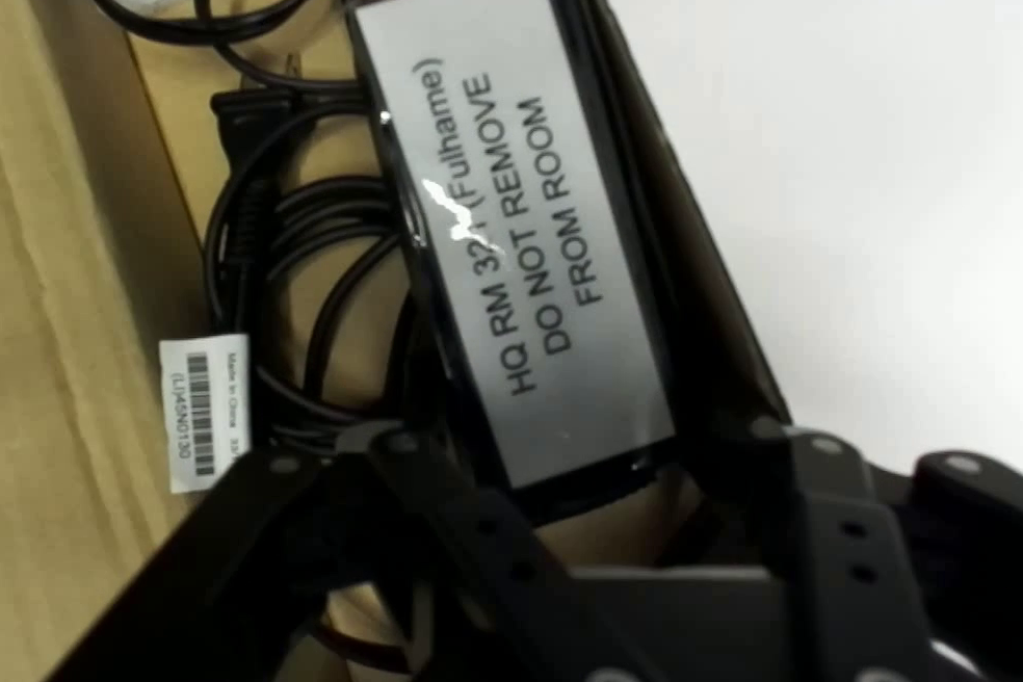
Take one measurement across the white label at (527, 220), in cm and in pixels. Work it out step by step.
Actual size ≈ 3.6 cm
Edge pixels: (431, 249), (608, 197)
Size in pixels = √((608 - 431)² + (249 - 197)²) = 184 px
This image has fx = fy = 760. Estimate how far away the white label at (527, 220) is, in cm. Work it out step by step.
Distance from the camera = focal length · actual size / size in pixels = 760 · 3.6 / 184 = 14.9 cm
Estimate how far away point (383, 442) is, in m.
0.125
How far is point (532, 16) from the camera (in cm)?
14.7
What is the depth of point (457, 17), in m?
0.146
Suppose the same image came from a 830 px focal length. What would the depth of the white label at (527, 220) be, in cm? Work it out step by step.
Distance from the camera = focal length · actual size / size in pixels = 830 · 3.6 / 184 = 16.2 cm
